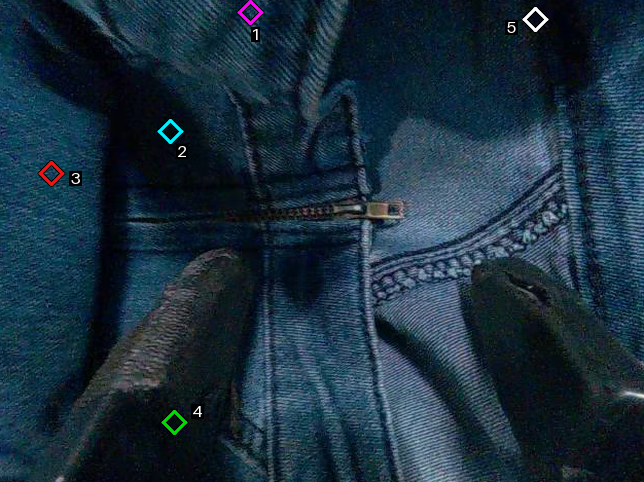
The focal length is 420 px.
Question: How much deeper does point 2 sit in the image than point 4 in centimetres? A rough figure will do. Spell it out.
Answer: Five centimetres

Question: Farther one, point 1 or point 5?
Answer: Point 5

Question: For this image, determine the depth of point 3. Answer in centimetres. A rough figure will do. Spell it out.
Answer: Nine centimetres

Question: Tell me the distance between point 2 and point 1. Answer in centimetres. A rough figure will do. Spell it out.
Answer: Five centimetres

